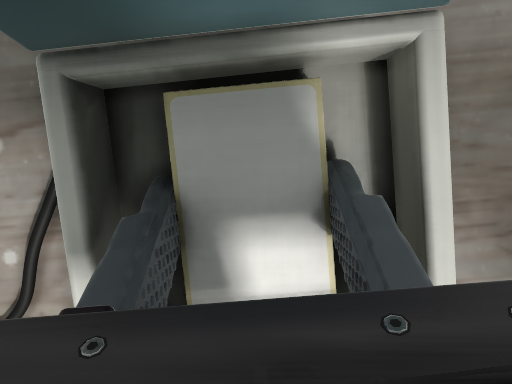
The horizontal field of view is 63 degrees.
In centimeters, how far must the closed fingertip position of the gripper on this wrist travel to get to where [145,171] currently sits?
4.5

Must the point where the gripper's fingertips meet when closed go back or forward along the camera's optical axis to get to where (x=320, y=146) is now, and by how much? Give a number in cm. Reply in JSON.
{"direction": "back", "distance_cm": 2.0}

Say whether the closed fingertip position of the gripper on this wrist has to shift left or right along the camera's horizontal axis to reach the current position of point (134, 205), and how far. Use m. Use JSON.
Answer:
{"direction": "left", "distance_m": 0.049}

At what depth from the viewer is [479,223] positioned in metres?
0.208

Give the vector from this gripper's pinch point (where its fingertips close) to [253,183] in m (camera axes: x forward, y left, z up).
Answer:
(-0.018, 0.000, 0.002)

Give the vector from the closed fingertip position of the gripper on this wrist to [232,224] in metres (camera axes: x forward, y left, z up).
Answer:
(-0.016, 0.007, -0.012)

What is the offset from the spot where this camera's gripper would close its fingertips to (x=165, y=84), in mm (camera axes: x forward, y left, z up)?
(3, 35, 42)

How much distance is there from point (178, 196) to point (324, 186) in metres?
0.051

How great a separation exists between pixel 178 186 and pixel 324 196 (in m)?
0.051

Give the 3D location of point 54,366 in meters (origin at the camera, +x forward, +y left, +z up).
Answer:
(0.068, 0.032, -0.028)

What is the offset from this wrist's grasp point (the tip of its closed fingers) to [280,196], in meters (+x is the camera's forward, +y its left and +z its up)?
(-0.017, -0.010, -0.002)

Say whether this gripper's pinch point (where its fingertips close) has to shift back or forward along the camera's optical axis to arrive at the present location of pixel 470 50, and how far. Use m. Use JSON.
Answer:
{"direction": "forward", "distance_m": 0.035}

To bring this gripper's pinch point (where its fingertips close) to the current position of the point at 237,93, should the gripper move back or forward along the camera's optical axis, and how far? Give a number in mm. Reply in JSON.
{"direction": "back", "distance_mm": 21}

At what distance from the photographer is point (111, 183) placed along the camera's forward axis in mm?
166

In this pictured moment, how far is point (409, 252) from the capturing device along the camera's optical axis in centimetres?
10.5

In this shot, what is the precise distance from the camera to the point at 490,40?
198mm

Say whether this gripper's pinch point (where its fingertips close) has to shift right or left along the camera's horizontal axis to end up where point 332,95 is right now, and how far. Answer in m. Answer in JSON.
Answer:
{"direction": "right", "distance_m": 0.031}

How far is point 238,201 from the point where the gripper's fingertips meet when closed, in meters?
0.018

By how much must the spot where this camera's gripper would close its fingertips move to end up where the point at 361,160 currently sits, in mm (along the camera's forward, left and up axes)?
(4, -43, 12)

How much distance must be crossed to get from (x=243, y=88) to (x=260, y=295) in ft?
0.239
